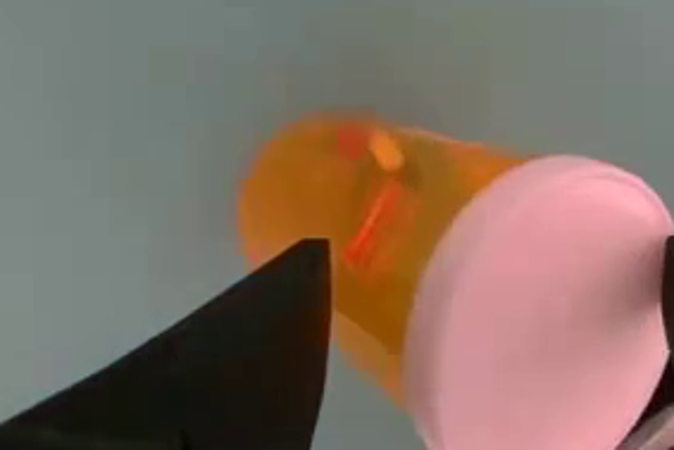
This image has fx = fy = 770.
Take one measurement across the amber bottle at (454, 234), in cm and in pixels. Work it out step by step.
Physical span ≈ 7.2 cm
Opposite edges: (336, 116), (637, 417)
Span in pixels = √((637 - 336)² + (417 - 116)²) = 426 px
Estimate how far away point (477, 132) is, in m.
0.15
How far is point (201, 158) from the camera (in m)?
0.15
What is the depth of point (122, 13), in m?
0.14
